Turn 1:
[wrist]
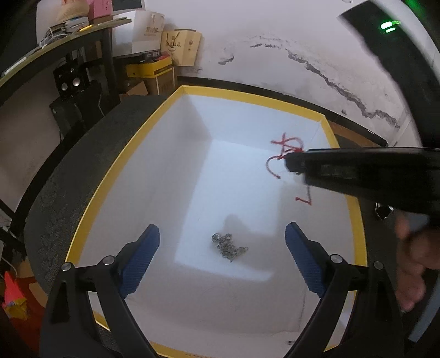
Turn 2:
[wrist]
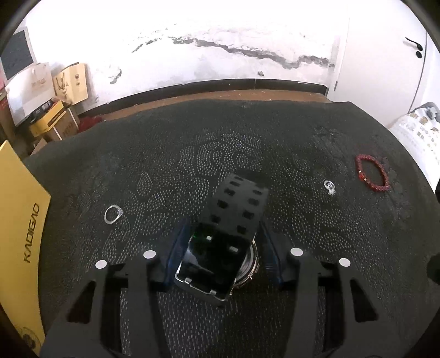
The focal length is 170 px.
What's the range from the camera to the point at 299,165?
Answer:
The camera sees the point at 299,165 at a depth of 6.6 in.
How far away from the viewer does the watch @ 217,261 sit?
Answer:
The watch @ 217,261 is at a depth of 3.2 in.
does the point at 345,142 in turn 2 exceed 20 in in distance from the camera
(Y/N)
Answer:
N
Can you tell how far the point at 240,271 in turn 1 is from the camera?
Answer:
Relative to the camera, the point at 240,271 in turn 1 sits at a depth of 7.3 in.
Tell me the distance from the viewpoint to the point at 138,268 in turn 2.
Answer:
The point at 138,268 in turn 2 is at a depth of 2.5 in.
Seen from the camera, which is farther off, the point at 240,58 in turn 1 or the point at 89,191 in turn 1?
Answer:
Between the point at 240,58 in turn 1 and the point at 89,191 in turn 1, the object deeper in the scene is the point at 240,58 in turn 1.
